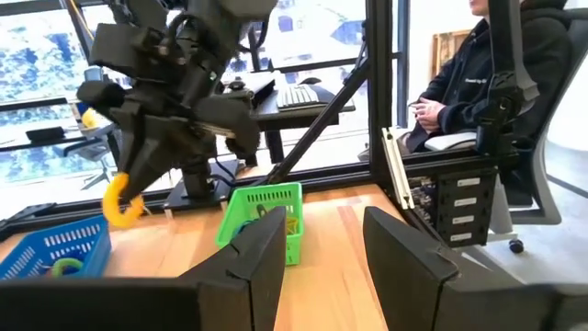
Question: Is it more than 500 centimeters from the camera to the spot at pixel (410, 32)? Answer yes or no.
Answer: no

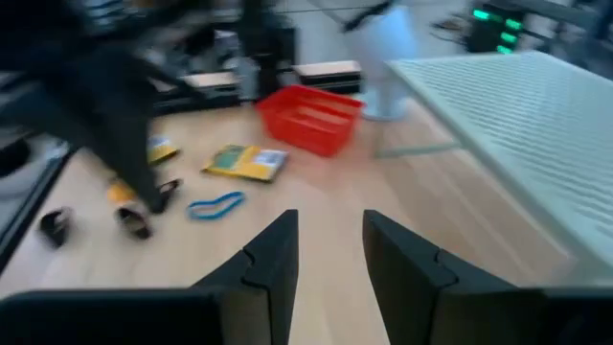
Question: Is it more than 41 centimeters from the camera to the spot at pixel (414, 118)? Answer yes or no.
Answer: yes

